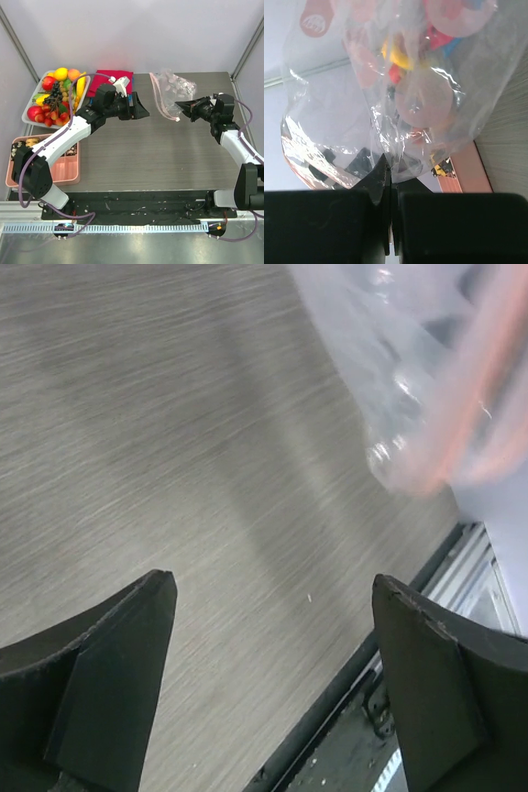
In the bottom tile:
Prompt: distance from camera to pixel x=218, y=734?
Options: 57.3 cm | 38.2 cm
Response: 38.2 cm

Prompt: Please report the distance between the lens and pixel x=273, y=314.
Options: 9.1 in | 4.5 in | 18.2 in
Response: 18.2 in

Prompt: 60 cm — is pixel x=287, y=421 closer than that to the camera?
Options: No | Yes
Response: Yes

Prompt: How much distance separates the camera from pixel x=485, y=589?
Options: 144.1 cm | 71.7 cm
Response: 71.7 cm

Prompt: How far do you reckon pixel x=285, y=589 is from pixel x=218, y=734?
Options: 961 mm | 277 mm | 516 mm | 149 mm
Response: 149 mm

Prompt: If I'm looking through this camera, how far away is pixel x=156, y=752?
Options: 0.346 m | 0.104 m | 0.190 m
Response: 0.346 m

